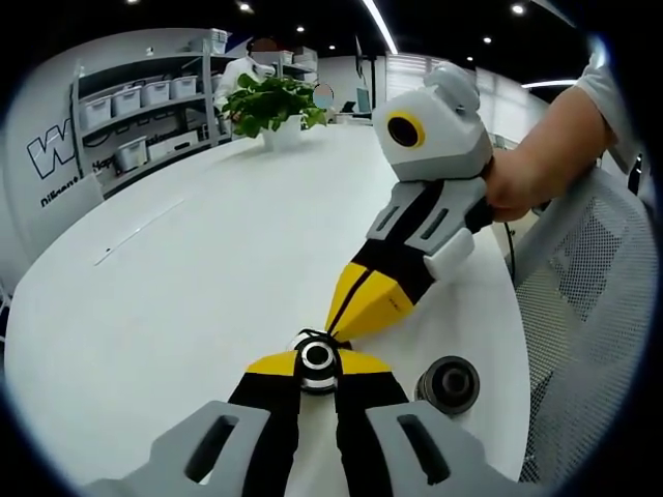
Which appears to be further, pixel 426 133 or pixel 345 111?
pixel 345 111

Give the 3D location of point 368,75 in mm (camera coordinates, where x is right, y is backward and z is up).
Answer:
(964, -3805, 4143)

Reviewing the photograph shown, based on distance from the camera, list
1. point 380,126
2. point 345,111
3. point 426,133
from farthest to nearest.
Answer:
point 345,111, point 380,126, point 426,133

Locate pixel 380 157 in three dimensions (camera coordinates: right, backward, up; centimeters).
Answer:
(16.1, -60.1, 28.5)

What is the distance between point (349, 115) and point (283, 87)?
1.335 meters

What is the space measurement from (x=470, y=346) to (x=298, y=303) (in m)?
0.149

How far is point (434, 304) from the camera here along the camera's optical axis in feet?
0.570

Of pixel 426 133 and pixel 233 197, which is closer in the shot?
pixel 426 133

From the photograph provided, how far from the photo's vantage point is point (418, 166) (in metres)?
0.138

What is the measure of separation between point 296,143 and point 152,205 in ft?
1.796

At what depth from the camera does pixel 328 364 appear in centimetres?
11.6

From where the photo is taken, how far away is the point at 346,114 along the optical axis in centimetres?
166.8

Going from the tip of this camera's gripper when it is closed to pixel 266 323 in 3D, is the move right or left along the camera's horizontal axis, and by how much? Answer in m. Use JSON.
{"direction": "left", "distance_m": 0.051}

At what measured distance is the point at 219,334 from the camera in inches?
5.95

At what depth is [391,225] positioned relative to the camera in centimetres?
14.6

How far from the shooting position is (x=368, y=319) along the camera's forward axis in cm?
11.4

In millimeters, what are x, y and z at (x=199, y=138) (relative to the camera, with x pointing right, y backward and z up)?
(-1501, -2009, 1350)

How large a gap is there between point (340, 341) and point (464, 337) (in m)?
0.109

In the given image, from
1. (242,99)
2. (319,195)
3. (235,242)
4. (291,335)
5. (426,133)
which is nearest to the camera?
(426,133)

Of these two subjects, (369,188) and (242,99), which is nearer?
(369,188)

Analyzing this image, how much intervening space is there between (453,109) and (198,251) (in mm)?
291

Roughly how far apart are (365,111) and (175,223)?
77.58 inches

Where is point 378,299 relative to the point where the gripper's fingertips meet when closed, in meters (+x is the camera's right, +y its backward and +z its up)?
(0.023, 0.005, 0.034)

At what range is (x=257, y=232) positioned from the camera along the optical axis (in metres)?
0.269

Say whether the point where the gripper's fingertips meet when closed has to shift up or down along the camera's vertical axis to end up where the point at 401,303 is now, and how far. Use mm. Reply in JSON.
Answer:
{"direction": "up", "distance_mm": 31}

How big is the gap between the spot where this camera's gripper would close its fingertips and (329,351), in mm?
8

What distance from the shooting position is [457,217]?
4.16 inches
